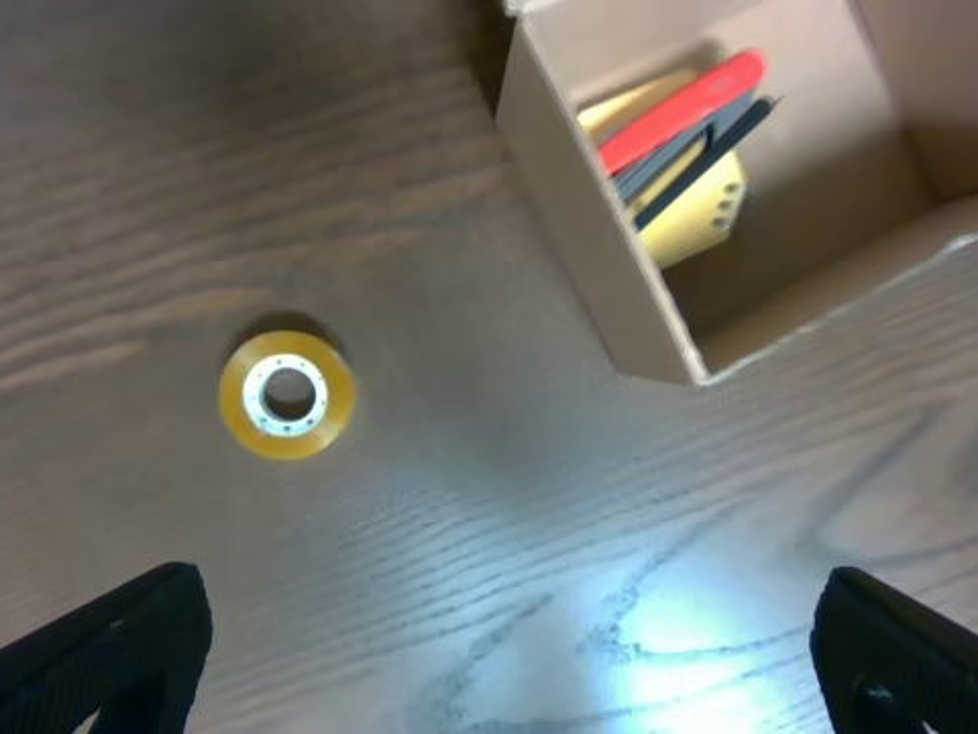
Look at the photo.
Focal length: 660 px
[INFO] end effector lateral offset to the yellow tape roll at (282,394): 10 centimeters left
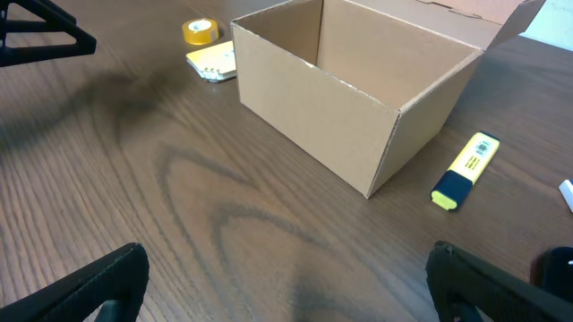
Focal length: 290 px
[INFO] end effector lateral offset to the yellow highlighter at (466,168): 17 centimeters right
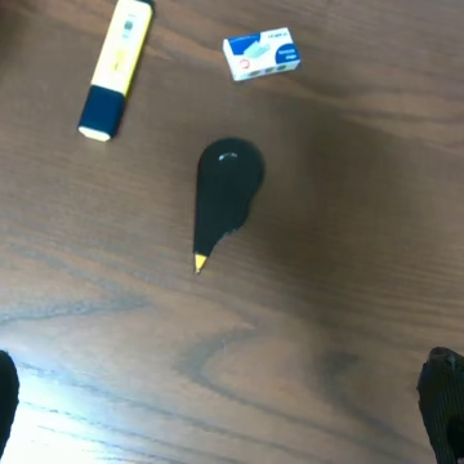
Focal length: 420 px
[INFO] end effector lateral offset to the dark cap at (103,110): 8 centimeters left
